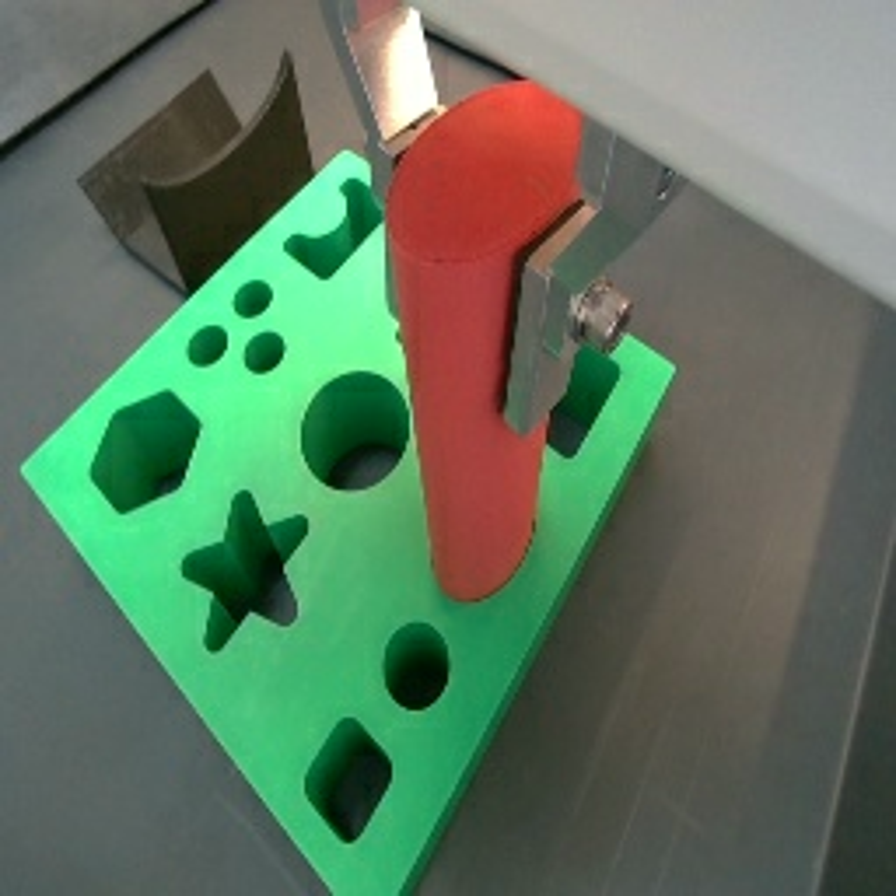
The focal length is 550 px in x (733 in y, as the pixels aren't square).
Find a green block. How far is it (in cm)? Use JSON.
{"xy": [358, 701], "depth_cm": 21.0}
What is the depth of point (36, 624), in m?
0.278
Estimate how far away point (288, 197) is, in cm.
39.8
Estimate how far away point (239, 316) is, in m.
0.293
